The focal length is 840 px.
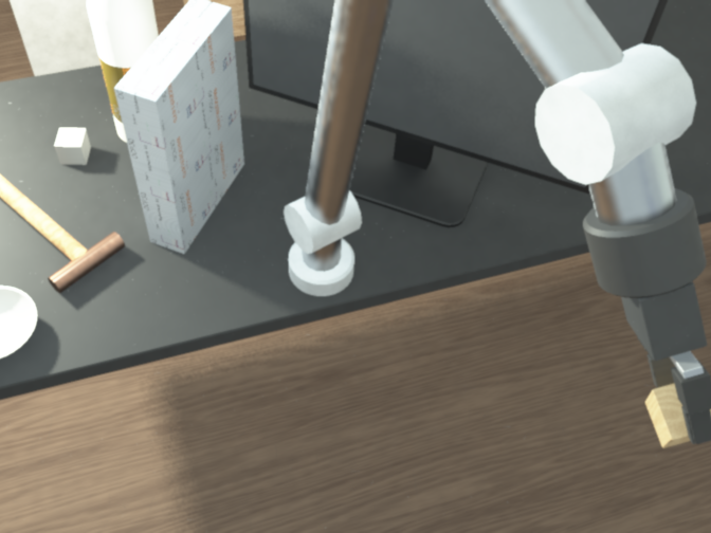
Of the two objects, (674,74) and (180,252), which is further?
(180,252)

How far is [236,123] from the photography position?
3.959 feet

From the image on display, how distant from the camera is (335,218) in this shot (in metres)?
1.043

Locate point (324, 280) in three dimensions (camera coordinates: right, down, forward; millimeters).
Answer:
(-42, 19, 1123)

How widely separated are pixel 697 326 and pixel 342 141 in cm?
44.4

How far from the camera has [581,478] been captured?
1.842 metres

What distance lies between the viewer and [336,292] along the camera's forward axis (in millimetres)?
1149

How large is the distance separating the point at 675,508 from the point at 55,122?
57.77 inches

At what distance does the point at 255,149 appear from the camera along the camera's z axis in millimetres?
1312

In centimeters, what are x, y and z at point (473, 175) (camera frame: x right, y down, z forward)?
(18.1, -14.0, 128.8)

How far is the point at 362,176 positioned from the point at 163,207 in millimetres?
317

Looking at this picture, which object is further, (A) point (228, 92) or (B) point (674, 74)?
(A) point (228, 92)

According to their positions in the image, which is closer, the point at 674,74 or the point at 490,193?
the point at 674,74

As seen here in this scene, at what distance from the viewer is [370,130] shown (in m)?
1.336

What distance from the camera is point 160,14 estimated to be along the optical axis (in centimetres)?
274.6

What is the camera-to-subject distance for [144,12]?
113.4 cm

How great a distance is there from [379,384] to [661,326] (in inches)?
55.31
